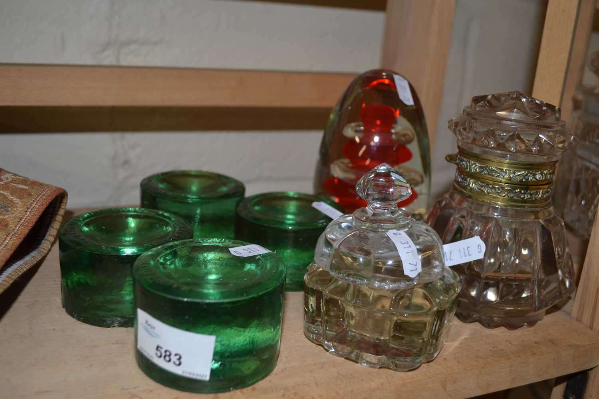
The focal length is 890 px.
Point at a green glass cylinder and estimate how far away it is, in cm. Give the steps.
Position in the image: (208, 312)
Edges: (133, 272), (278, 351)
Size in pixels = sqrt((278 - 133)^2 + (351 - 272)^2) = 165 px
Physical size: about 8.7 cm
Depth = focal length * physical size / size in pixels = 890 * 8.7 / 165 = 46.9 cm
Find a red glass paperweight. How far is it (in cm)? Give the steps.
Position in the image: (375, 140)
Edges: (354, 209), (394, 72)
Size in pixels = sqrt((394 - 354)^2 + (209 - 72)^2) = 143 px
Physical size: about 10.4 cm
Depth = focal length * physical size / size in pixels = 890 * 10.4 / 143 = 64.7 cm
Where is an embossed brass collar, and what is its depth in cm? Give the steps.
Position in the image: (503, 180)
Edges: (445, 159), (552, 189)
Size in pixels = sqrt((552 - 445)^2 + (189 - 159)^2) = 111 px
Physical size: about 6.6 cm
Depth = focal length * physical size / size in pixels = 890 * 6.6 / 111 = 52.9 cm
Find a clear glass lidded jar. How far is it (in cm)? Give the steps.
Position in the image: (507, 210)
Edges: (505, 93), (511, 327)
Size in pixels = sqrt((511 - 505)^2 + (327 - 93)^2) = 234 px
Physical size: about 14.1 cm
Depth = focal length * physical size / size in pixels = 890 * 14.1 / 234 = 53.6 cm
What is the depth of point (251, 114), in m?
0.800
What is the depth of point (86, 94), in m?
0.637
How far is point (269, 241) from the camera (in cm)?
56.2
